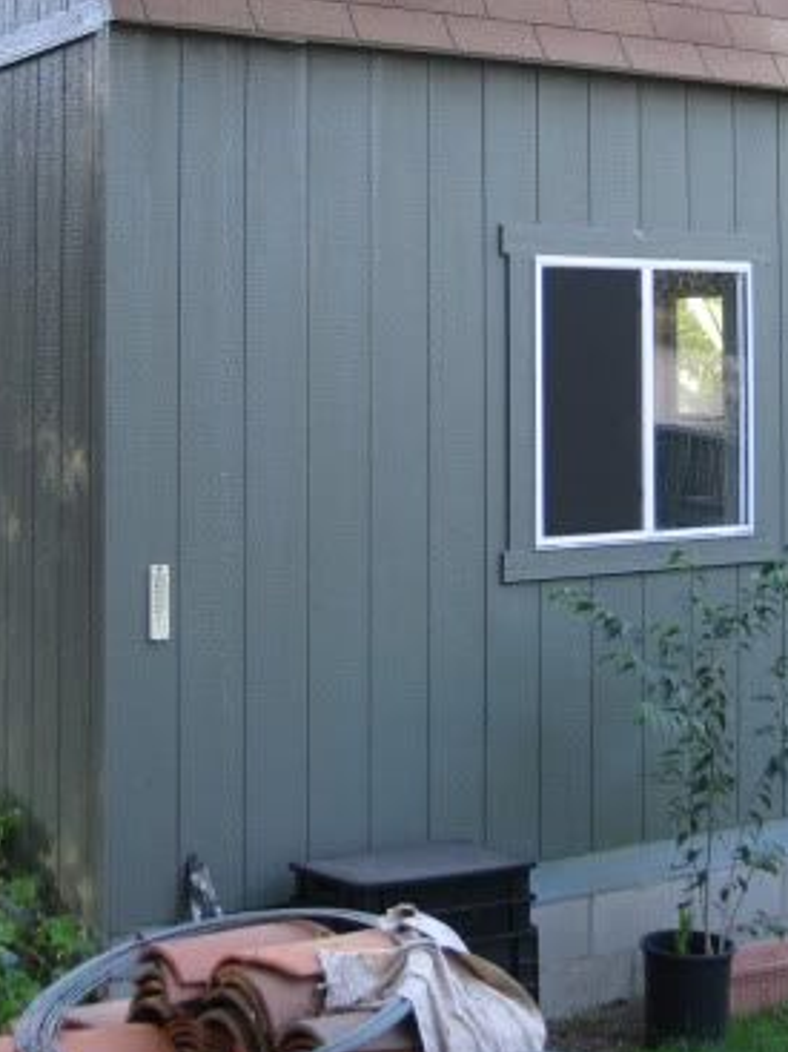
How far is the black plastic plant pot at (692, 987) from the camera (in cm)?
628.1
